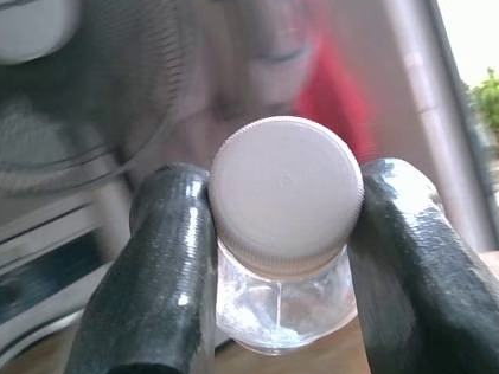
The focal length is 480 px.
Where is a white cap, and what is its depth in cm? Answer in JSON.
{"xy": [286, 189], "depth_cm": 8.9}
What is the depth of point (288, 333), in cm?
11.8
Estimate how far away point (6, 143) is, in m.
0.485
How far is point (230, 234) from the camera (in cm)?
8.7
